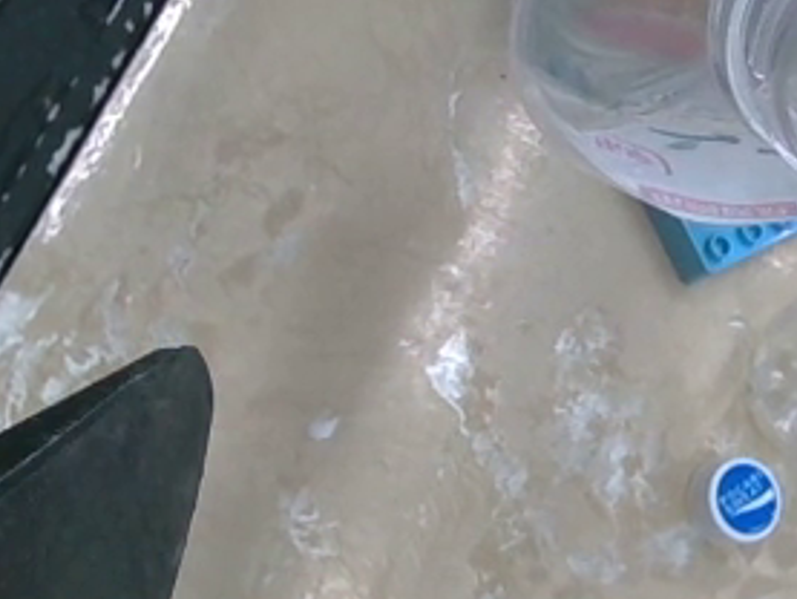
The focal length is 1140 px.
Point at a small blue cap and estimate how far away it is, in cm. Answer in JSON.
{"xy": [740, 493], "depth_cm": 39.5}
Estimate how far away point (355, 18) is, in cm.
41.0
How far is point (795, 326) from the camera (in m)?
0.440
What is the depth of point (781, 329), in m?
0.438
